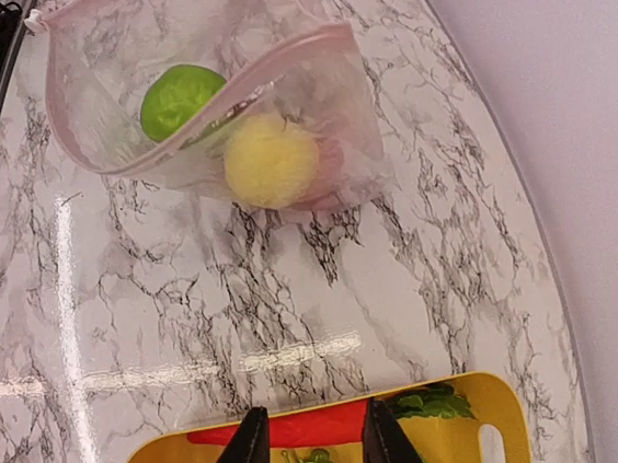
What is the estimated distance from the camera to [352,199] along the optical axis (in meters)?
0.417

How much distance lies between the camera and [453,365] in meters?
0.375

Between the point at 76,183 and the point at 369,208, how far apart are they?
33.0 cm

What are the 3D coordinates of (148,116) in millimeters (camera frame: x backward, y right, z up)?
(-274, -128, 92)

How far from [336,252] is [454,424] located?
0.218 meters

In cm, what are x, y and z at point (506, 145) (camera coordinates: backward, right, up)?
(-51.0, 30.1, 13.1)

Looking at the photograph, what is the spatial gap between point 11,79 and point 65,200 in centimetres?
23.7

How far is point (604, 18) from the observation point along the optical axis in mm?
316

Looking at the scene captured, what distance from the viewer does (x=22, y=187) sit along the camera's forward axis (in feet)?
1.116

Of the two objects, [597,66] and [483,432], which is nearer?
[483,432]

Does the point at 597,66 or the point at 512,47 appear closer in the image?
the point at 597,66

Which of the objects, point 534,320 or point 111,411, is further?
point 534,320

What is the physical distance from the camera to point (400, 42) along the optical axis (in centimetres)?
54.0

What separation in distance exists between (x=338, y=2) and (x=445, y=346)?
0.541 m

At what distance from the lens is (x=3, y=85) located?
376 millimetres

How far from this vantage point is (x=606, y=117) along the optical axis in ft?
1.162

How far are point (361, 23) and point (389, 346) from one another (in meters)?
0.481

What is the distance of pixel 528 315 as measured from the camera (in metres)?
0.416

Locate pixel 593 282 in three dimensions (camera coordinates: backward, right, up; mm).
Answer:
(-404, 381, -69)

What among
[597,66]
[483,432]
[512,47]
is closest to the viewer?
[483,432]

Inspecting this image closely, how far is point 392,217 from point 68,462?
0.431 meters

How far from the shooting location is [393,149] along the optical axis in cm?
45.6

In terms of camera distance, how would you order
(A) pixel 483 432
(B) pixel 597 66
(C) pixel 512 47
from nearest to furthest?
(A) pixel 483 432 < (B) pixel 597 66 < (C) pixel 512 47
